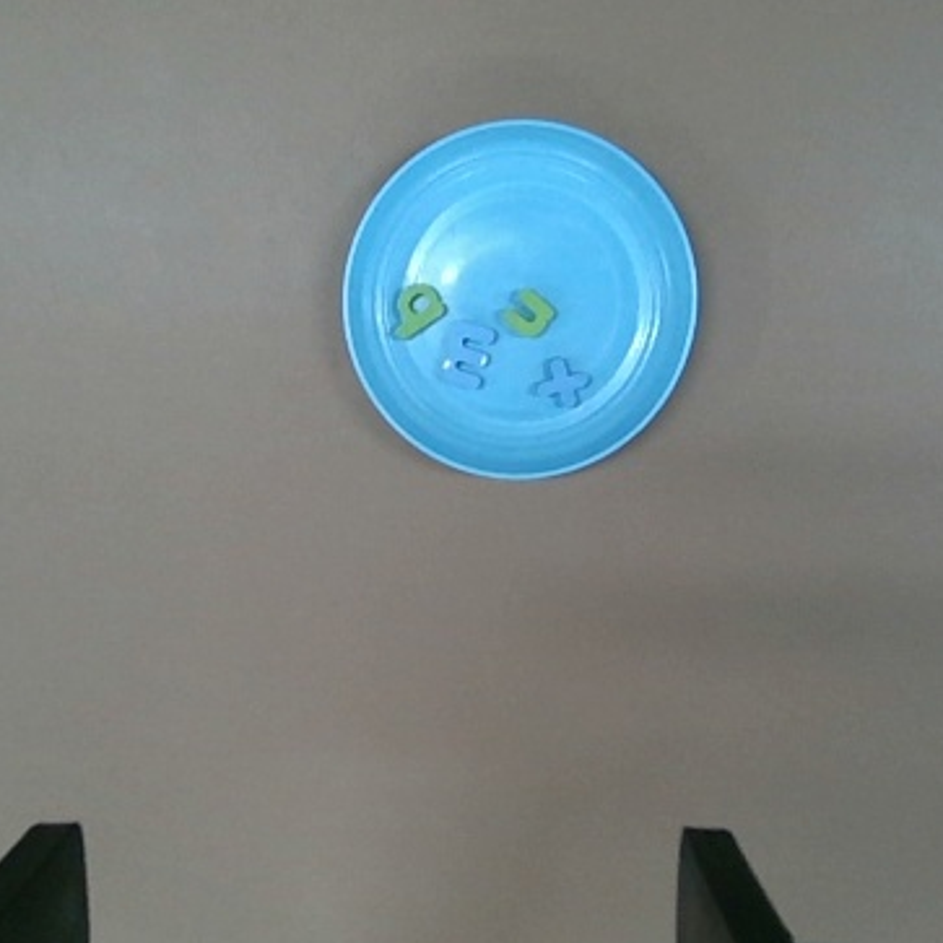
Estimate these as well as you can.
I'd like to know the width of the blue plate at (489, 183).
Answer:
20.1 centimetres
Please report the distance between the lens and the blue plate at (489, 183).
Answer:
57.1 centimetres
